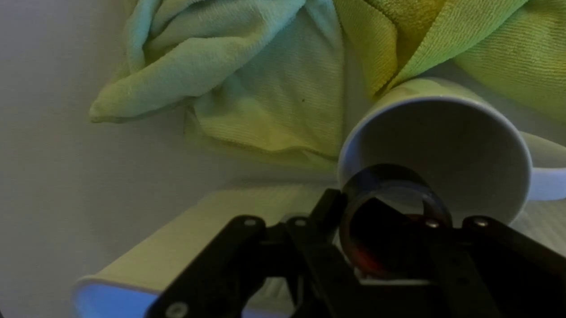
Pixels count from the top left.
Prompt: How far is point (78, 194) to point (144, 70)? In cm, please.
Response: Somewhere around 24.4 centimetres.

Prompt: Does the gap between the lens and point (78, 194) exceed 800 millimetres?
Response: No

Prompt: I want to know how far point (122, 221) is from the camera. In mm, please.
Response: Looks like 391 millimetres.

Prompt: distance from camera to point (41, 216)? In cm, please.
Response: I'd estimate 44.1 centimetres.

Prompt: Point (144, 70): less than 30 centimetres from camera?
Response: Yes

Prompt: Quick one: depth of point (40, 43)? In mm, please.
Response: That's 340 millimetres.

